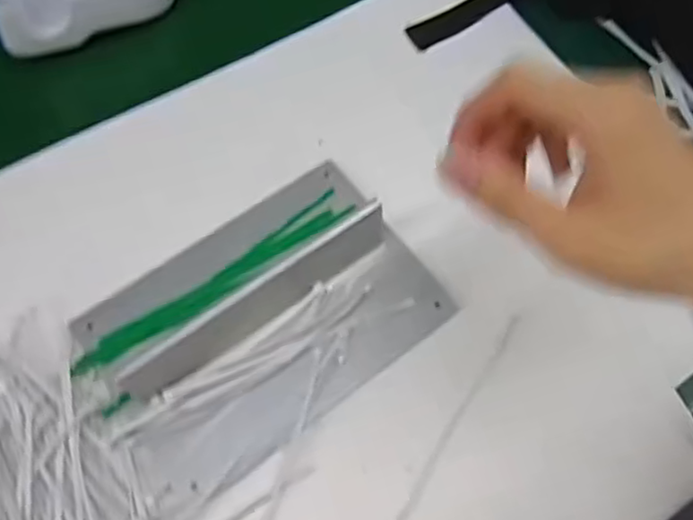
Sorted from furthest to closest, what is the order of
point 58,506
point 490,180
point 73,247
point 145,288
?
point 73,247 → point 145,288 → point 58,506 → point 490,180

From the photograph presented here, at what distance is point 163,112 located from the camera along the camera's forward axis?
0.548 meters

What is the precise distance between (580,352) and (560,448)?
62mm

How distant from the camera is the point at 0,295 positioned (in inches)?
18.31

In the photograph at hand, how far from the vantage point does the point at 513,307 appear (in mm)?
437

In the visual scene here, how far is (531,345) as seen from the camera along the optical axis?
43.2cm

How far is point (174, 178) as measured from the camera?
544 mm

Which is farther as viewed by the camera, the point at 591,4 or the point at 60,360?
the point at 591,4

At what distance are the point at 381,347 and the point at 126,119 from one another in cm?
27.8

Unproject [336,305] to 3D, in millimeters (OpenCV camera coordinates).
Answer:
(-5, 29, 426)

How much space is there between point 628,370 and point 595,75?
241mm

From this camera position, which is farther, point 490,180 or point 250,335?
point 250,335

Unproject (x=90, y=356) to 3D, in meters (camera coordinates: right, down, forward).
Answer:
(-0.153, 0.059, 0.424)

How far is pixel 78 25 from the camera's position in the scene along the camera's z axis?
0.514 meters

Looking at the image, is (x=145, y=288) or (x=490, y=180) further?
(x=145, y=288)

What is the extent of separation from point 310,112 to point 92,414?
27.9cm

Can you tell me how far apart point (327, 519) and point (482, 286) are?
0.177 meters

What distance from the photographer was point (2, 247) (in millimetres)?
484

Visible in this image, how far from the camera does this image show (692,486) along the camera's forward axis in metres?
0.380

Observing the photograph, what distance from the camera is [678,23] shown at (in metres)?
0.493

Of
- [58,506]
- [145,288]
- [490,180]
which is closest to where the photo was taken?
[490,180]

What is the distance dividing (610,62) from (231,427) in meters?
0.393

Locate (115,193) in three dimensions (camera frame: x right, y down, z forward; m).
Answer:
(-0.173, -0.050, 0.529)
